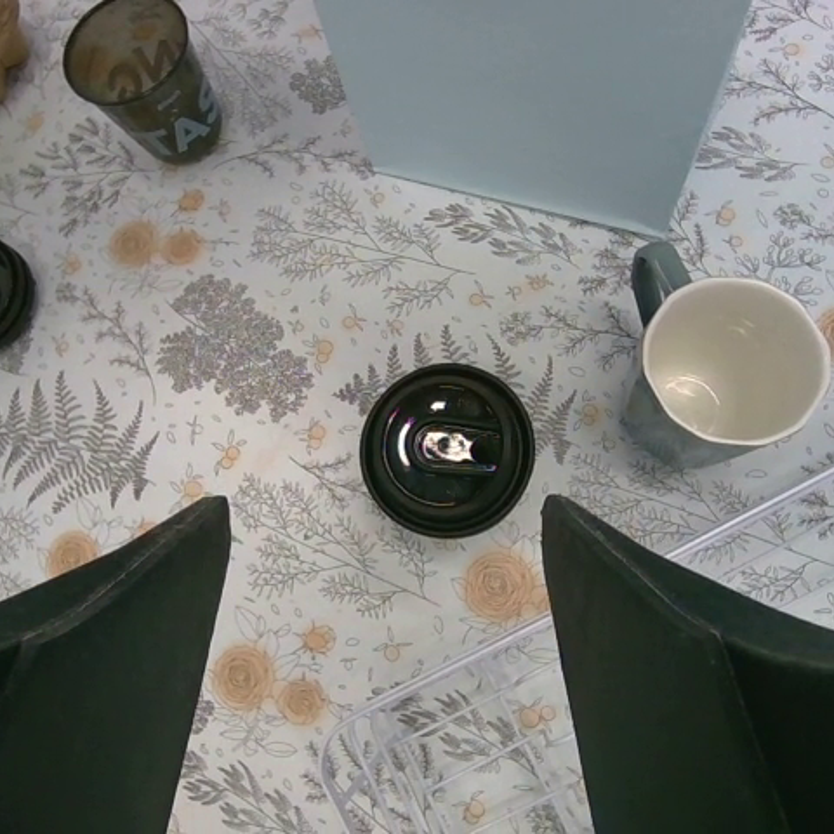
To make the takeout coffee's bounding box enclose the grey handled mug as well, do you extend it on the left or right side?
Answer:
right
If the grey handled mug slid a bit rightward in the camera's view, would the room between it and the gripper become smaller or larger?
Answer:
larger
